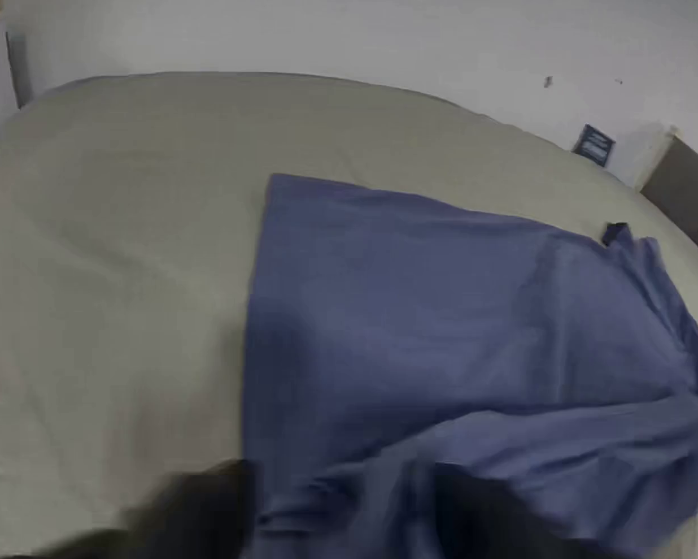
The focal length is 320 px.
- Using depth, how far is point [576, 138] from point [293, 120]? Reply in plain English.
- Point [576, 138] and point [293, 120] are 102.0 centimetres apart.
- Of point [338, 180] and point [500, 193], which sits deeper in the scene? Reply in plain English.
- Between point [338, 180] and point [500, 193], the one lying at greater depth is point [500, 193].
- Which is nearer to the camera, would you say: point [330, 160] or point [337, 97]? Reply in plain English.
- Measured from the camera, the closer of point [330, 160] and point [337, 97] is point [330, 160].
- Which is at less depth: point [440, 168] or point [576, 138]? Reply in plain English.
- Looking at point [440, 168] and point [576, 138], the camera sits closer to point [440, 168].
